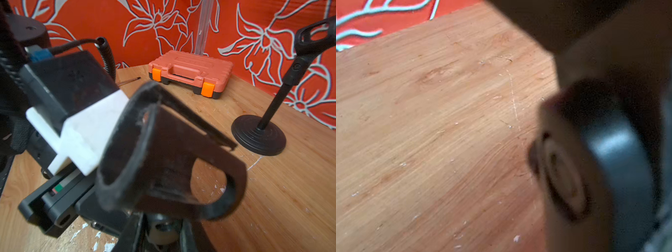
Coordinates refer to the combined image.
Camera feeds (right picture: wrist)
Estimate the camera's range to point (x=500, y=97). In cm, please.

~37.6 centimetres.

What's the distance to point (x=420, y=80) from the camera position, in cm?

~43.3 centimetres.

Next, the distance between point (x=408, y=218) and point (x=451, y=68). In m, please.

~0.217 metres.

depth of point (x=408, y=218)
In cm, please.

~26.8 centimetres.

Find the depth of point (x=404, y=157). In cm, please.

~32.5 centimetres.

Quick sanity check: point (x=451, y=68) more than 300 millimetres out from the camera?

Yes.

